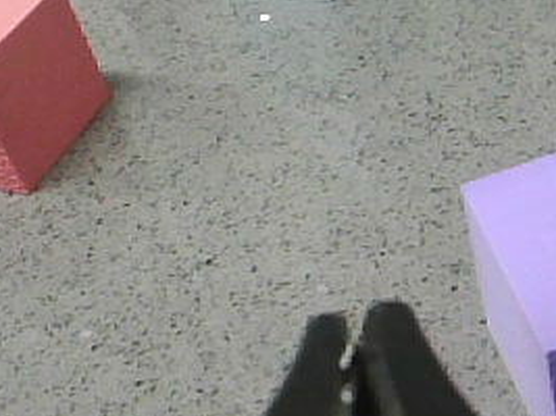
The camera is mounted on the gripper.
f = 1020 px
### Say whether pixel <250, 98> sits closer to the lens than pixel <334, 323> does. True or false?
False.

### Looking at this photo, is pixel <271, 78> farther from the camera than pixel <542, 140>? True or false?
True.

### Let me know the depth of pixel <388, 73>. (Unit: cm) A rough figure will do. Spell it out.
Forty-one centimetres.

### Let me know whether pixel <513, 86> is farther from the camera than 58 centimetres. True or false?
False.

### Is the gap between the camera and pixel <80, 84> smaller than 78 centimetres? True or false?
True.

